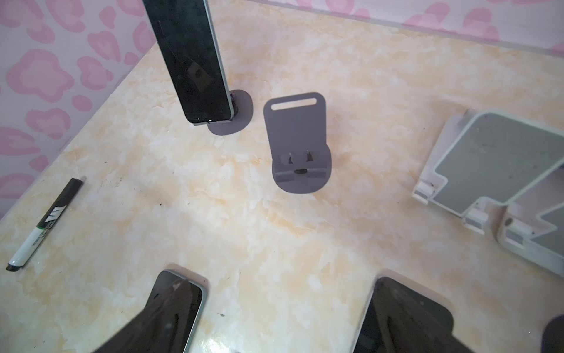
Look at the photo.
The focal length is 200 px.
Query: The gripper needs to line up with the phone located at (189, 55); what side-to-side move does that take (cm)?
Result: left 11.0
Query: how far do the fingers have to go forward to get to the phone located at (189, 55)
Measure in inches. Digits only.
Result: 8.1
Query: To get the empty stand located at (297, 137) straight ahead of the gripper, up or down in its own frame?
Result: up
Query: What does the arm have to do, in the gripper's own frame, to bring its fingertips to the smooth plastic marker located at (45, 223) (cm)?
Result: left 37.0, down 11.1 and forward 18.2
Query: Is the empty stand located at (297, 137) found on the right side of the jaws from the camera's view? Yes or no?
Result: Yes
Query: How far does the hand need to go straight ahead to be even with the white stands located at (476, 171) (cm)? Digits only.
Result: 10.4
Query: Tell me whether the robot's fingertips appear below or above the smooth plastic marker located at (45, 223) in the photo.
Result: Below
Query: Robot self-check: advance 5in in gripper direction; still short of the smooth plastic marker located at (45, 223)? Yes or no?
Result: Yes
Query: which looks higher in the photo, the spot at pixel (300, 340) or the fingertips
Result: The fingertips
